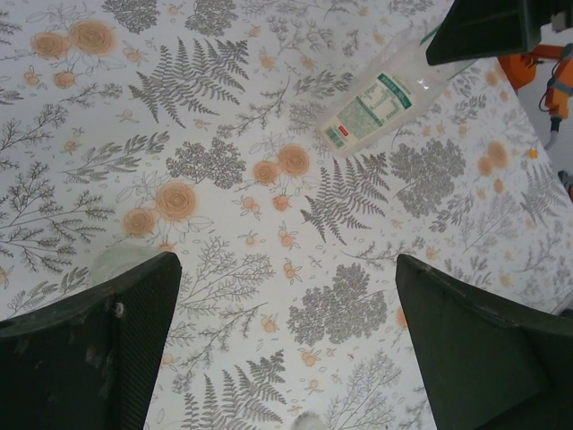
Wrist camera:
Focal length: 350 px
Depth-wise, along the approach, the barcode near [331, 133] lies in front of the fingers by two hundred thirty-seven millimetres.
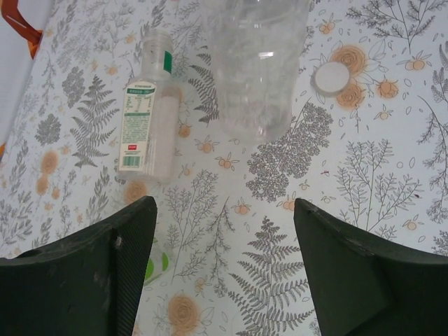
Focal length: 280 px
Depth-wise, along the approach, the labelled bottle near [151, 94] lies in front of the fingers by two hundred eleven millimetres.
